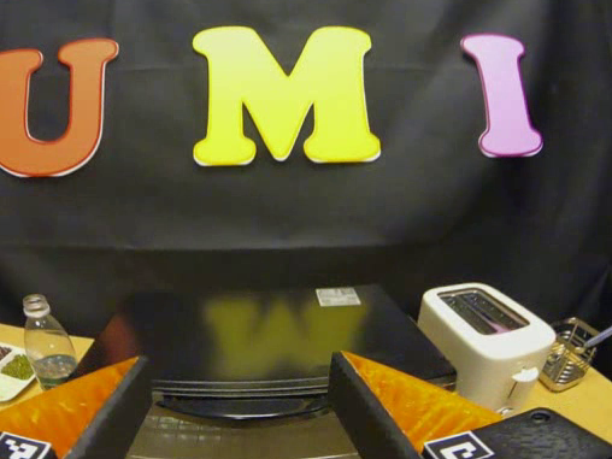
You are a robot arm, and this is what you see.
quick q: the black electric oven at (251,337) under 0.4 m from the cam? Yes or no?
Yes
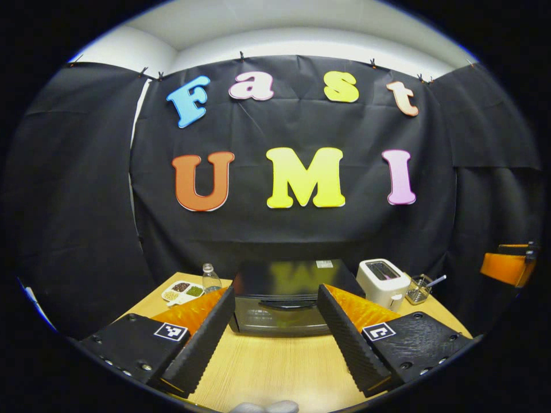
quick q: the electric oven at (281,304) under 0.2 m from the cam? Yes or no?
No
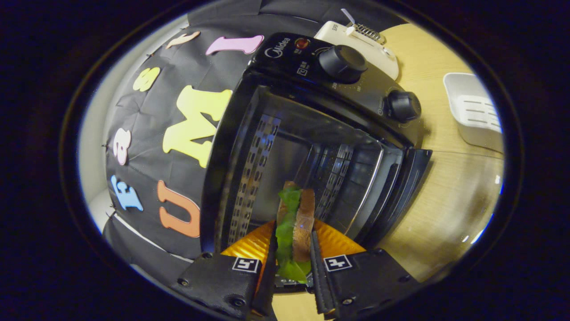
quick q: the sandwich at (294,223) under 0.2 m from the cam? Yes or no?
Yes
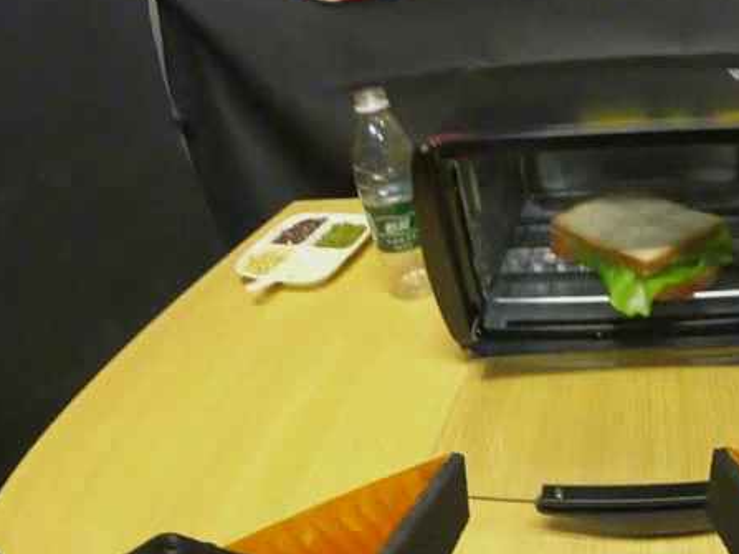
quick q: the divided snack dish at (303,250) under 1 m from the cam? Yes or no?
Yes
